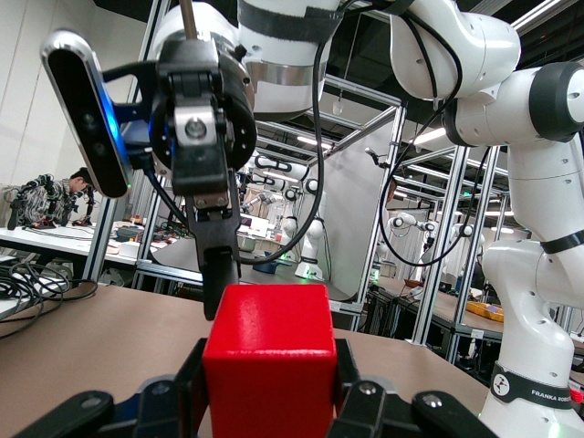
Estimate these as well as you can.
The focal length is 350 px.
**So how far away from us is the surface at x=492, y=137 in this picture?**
~53.5 cm

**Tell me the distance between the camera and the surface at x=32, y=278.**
~94.9 cm

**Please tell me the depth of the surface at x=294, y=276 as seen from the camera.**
~252.0 cm

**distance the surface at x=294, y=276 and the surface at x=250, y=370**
~242.0 cm

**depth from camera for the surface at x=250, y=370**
~12.2 cm

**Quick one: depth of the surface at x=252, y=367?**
~12.1 cm

